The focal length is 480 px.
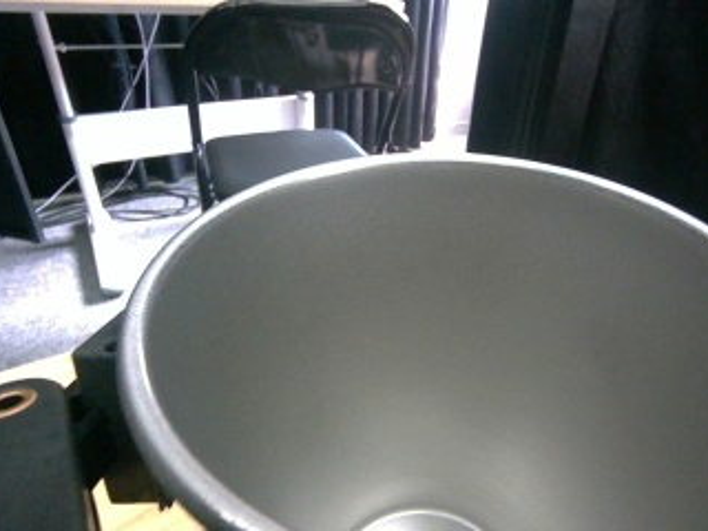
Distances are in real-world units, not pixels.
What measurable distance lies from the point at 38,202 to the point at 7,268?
29.4 centimetres

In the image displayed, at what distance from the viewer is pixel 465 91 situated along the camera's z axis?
2.30 metres

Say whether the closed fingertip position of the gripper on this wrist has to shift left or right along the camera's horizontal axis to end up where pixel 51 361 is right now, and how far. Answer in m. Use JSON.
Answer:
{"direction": "left", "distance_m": 0.213}

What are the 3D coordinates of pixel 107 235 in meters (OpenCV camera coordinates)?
(-0.808, -0.098, 1.643)

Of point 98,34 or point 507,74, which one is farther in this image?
point 98,34

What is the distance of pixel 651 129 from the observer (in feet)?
3.83

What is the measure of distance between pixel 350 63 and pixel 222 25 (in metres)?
0.23

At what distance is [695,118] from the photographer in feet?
3.52

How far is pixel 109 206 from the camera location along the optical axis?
1849 mm

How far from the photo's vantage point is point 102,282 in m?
1.43

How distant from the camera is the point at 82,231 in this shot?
1.72 meters

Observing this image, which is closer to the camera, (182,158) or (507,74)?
(507,74)

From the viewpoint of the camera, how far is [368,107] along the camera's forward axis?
217.7cm

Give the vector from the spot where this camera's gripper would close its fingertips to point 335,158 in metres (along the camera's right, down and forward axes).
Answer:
(-0.060, -0.257, 1.013)

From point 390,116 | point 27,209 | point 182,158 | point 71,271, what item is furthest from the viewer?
point 182,158

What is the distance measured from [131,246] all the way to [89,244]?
0.501ft

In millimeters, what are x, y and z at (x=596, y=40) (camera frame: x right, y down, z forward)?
(640, -594, 1216)

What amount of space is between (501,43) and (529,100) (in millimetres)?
172

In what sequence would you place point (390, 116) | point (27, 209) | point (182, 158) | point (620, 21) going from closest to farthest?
1. point (390, 116)
2. point (620, 21)
3. point (27, 209)
4. point (182, 158)

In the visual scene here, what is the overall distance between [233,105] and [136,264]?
0.61 m

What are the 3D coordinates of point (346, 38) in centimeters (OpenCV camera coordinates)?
(-1.3, -41.7, 88.5)

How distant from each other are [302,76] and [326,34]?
8.7cm

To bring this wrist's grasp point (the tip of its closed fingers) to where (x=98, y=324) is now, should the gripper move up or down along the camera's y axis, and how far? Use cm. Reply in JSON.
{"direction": "down", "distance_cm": 14.7}

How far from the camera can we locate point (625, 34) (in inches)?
46.38

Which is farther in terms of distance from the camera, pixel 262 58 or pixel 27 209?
pixel 27 209

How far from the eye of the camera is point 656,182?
1190 mm

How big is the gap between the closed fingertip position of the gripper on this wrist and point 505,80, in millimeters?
1343
